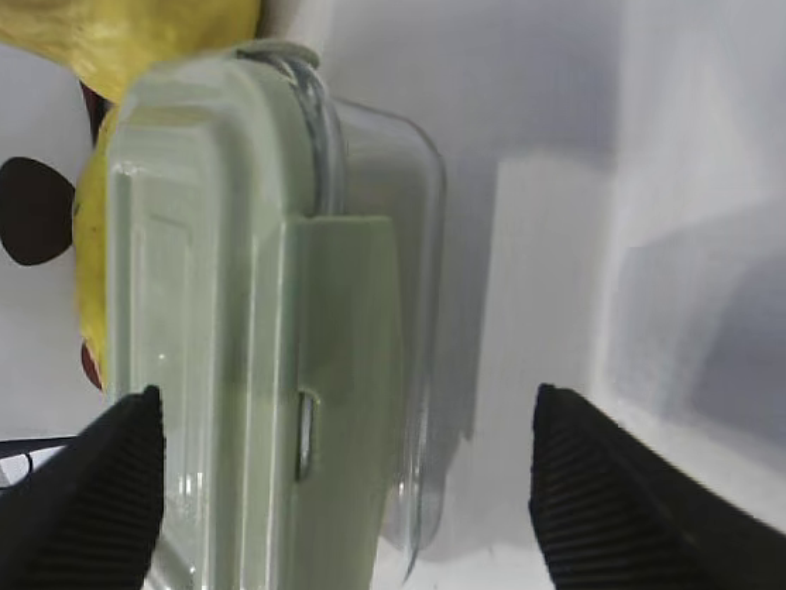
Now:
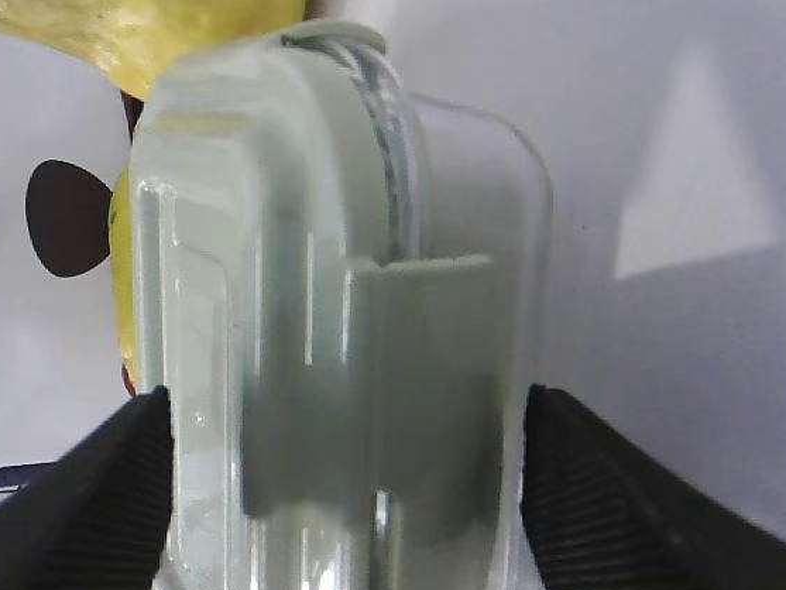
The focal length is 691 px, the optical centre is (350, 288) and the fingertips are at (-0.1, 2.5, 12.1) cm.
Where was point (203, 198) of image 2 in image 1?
[171, 176]
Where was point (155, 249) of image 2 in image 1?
[127, 220]
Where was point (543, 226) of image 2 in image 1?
[439, 205]
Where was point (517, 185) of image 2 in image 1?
[419, 172]
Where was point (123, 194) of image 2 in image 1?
[89, 183]
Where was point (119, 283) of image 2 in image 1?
[81, 269]
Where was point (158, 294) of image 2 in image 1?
[128, 256]
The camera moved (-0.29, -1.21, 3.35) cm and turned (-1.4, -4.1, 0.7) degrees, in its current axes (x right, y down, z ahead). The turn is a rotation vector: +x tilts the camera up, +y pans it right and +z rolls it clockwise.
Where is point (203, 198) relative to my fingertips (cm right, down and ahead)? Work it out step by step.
Same point in image 1: (171, 176)
Lens distortion: small
With the camera's turn undone = (171, 176) rotated by (1.4, 4.1, -0.7) degrees = (221, 162)
Parallax in y = 162 - 198 = -36 px
Pixels from centre = 162 - 288 = -126 px
Depth = (focal length · move down - pixels from centre · move ahead) / parallax = (691 · (-1.21) - (-126) · 3.35) / (-36) = (-836.11 - (-422.1)) / (-36) = -414.01 / (-36) = 11.5 cm
Right of the camera = (x - centre x) · depth / focal length = (203 - 350) · 11.5 / 691 = -2.4 cm
Down from the camera = (y - centre y) · depth / focal length = (198 - 288) · 11.5 / 691 = -1.5 cm
Offset = (right, down, depth) - fingertips = (-2.4, -1.5, 11.5) - (-0.1, 2.5, 12.1) = (-2.3, -4.0, -0.6) cm
Between the fingers? no
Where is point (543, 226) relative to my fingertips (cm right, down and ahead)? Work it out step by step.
Same point in image 1: (439, 205)
Lens distortion: small
With the camera's turn undone = (439, 205) rotated by (1.4, 4.1, -0.7) degrees = (489, 185)
Parallax in x = 489 - 543 = -54 px
Pixels from centre = 489 - 350 = 139 px
Depth = (focal length · move right - pixels from centre · move ahead) / parallax = (691 · (-0.29) - 139 · 3.35) / (-54) = (-200.39 - 465.65) / (-54) = -666.04 / (-54) = 12.3 cm
Right of the camera = (x - centre x) · depth / focal length = (543 - 350) · 12.3 / 691 = 3.4 cm
Down from the camera = (y - centre y) · depth / focal length = (226 - 288) · 12.3 / 691 = -1.1 cm
Offset = (right, down, depth) - fingertips = (3.4, -1.1, 12.3) - (-0.1, 2.5, 12.1) = (3.5, -3.6, 0.2) cm
Between the fingers? no
